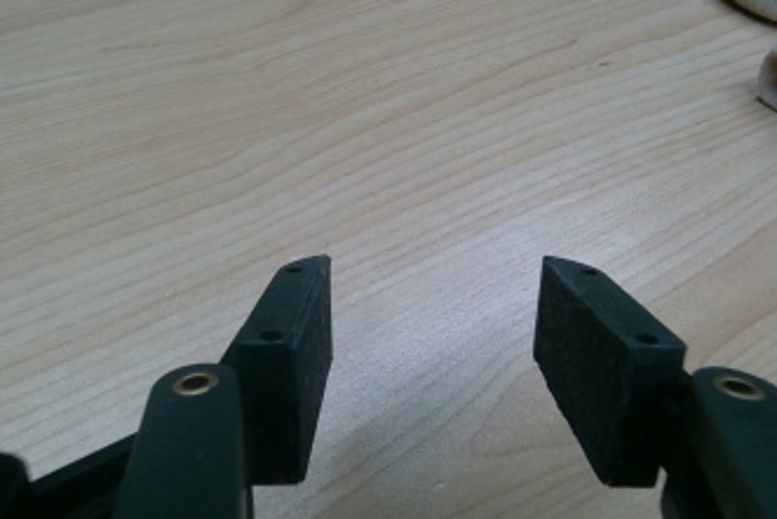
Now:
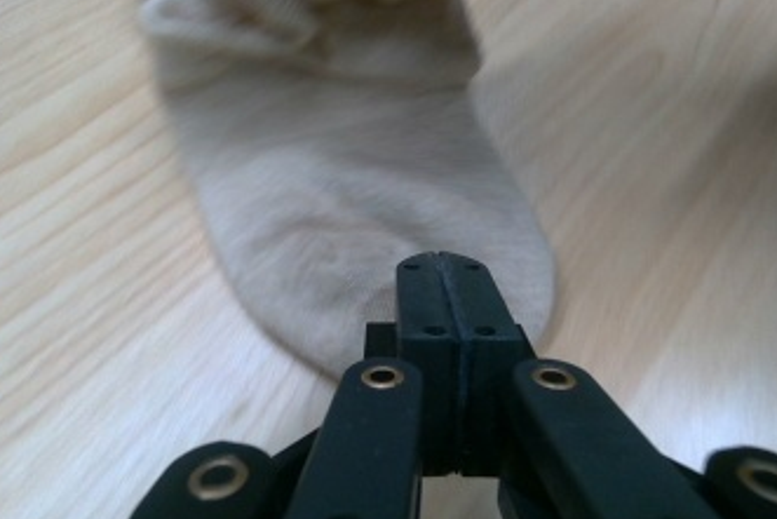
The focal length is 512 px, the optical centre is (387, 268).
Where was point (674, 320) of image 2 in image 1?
out of view
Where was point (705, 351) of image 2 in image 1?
out of view
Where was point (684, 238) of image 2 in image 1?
out of view
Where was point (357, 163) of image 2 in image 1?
out of view
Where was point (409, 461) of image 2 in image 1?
on the gripper
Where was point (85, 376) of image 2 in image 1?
[737, 137]
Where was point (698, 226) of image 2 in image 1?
out of view
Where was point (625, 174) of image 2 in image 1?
out of view
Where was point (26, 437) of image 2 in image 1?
[713, 153]
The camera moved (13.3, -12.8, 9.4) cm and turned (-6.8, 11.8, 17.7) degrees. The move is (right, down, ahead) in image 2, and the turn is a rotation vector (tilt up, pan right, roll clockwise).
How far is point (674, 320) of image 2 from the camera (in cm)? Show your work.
In image 1: out of view, so can't triangulate
Estimated depth ≈ 11.9 cm
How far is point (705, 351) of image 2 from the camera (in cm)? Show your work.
In image 1: out of view, so can't triangulate
Estimated depth ≈ 11.5 cm
